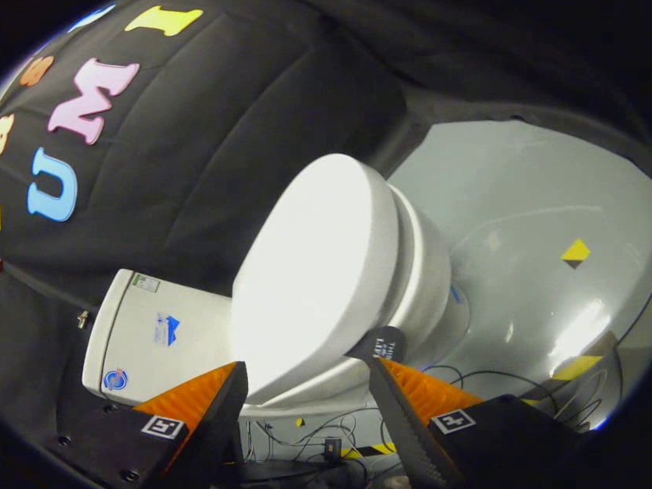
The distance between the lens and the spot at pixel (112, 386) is 9.9 inches.
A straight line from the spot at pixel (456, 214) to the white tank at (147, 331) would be 31.6 inches long.
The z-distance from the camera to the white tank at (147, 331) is 15.3 inches.
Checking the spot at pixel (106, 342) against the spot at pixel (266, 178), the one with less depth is the spot at pixel (106, 342).
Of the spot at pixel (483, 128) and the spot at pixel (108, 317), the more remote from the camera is the spot at pixel (483, 128).
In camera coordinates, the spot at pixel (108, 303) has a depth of 15.0 inches.
